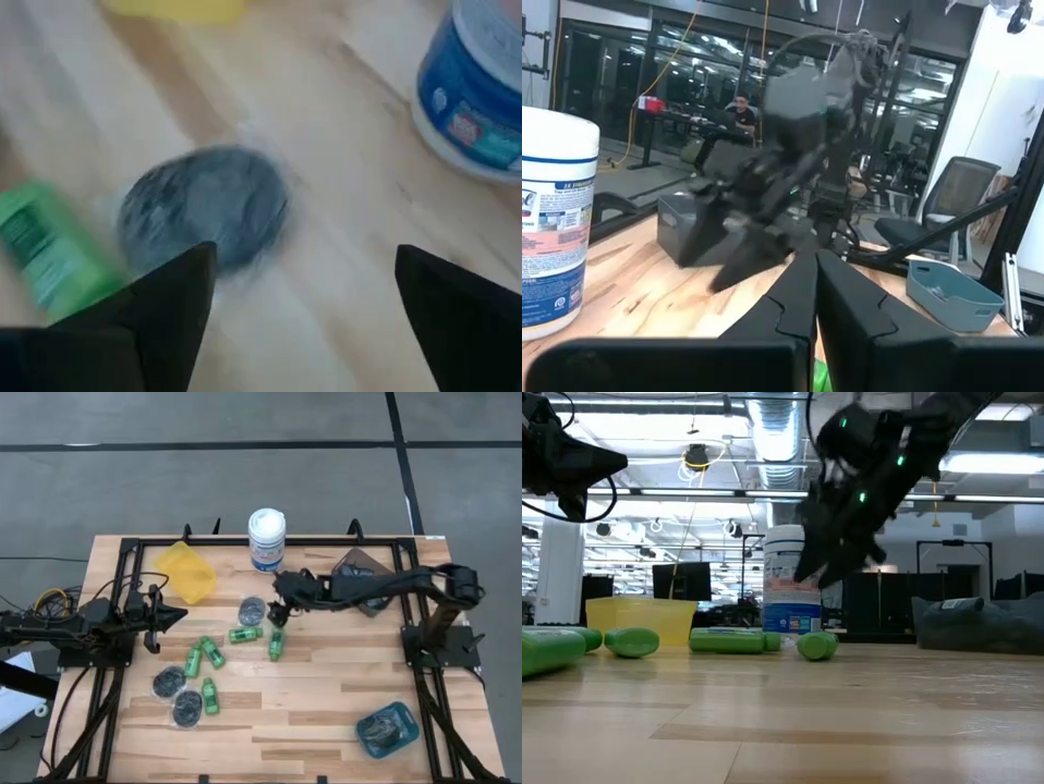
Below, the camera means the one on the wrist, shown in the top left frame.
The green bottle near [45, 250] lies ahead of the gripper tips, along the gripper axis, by six centimetres.
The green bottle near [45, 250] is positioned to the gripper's left.
